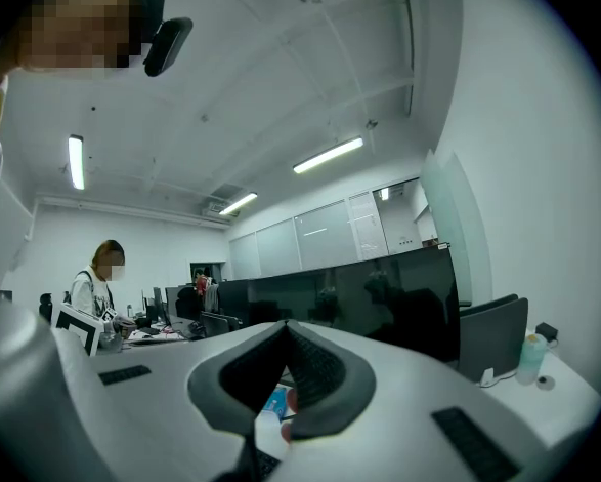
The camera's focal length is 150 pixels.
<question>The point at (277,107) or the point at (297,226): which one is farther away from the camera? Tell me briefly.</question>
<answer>Probably the point at (297,226).</answer>
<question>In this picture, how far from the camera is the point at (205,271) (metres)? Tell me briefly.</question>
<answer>Looks like 3.94 m.</answer>
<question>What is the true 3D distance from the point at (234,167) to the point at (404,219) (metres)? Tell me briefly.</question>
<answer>Approximately 3.53 m.</answer>
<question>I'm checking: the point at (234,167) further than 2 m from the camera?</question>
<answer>Yep</answer>
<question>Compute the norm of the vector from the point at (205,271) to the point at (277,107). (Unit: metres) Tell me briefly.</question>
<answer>Around 4.31 m.</answer>
